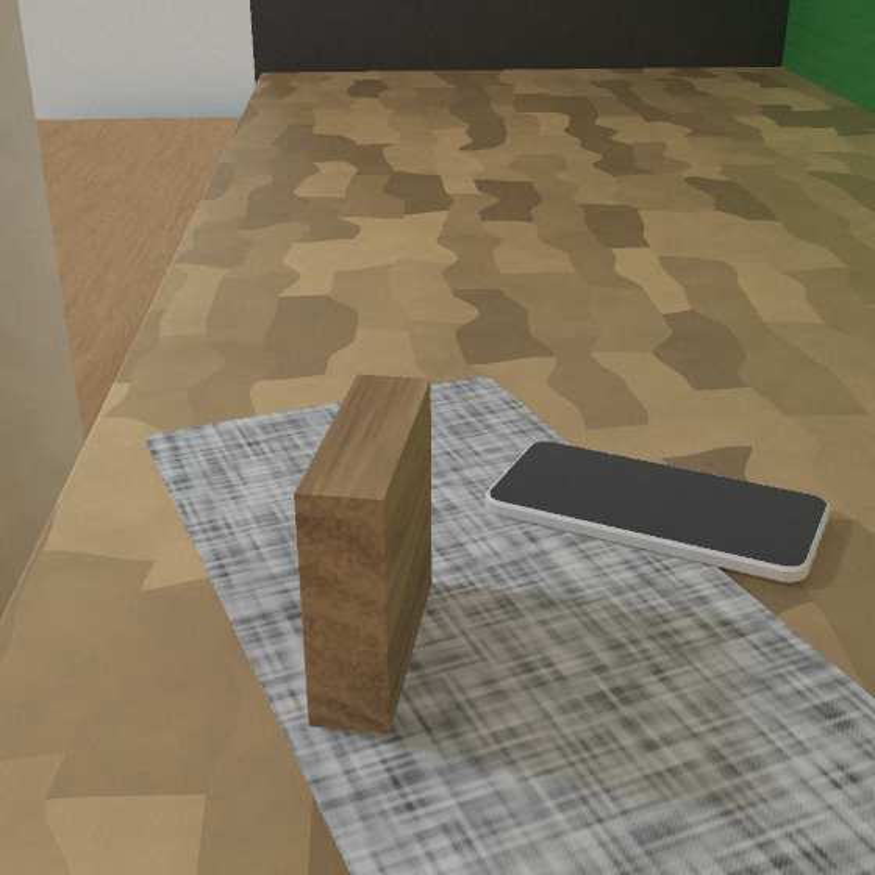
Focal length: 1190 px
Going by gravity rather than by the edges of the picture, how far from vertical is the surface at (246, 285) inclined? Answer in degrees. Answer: 90
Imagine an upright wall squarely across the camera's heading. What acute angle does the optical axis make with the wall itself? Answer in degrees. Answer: 64
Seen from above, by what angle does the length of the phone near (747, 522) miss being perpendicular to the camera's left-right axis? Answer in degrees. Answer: 64
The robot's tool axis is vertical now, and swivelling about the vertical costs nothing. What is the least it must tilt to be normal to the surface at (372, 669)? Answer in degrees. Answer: 90
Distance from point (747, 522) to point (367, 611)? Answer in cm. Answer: 22.5
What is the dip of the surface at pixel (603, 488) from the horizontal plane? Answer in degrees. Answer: 0
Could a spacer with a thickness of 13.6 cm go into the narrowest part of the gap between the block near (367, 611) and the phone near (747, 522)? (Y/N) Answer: N.
